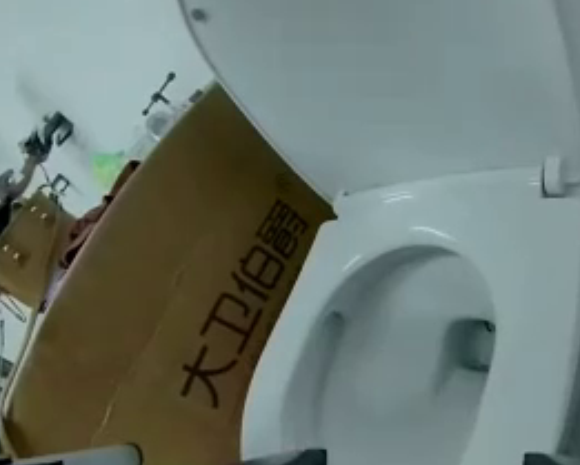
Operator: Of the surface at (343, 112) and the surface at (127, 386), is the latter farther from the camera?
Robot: yep
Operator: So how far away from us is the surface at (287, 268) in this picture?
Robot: 580 millimeters
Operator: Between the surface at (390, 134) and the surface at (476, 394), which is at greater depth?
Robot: the surface at (476, 394)
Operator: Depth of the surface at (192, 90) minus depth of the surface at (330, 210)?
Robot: 252 millimeters
